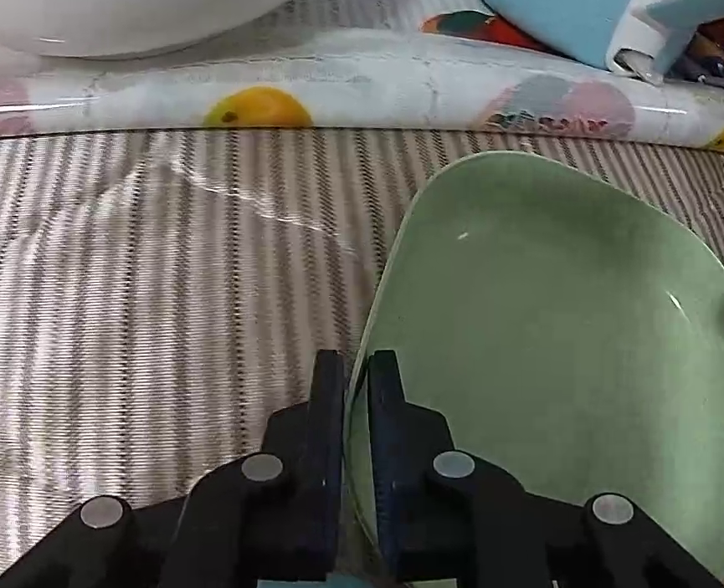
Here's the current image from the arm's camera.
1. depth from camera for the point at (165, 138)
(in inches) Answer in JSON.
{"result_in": 6.8}
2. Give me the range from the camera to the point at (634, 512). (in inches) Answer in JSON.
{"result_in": 2.7}
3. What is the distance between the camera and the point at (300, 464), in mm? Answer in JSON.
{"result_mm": 85}
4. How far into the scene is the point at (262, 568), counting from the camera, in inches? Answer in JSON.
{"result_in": 2.7}
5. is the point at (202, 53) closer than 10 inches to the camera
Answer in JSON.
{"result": true}
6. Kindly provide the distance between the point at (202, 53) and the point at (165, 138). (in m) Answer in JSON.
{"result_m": 0.037}
